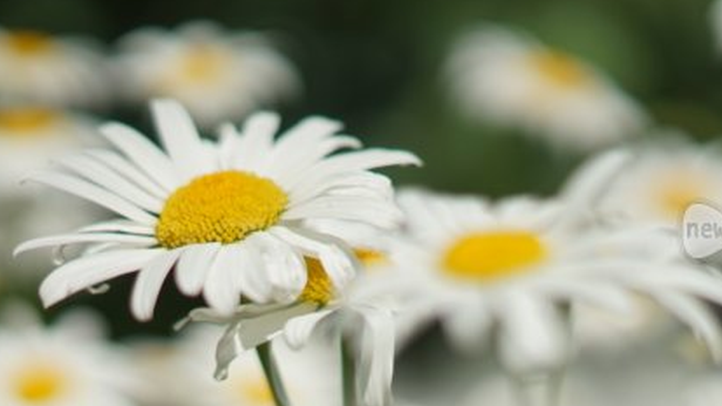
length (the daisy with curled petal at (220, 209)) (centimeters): 6.1
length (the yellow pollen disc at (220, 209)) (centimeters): 2.0
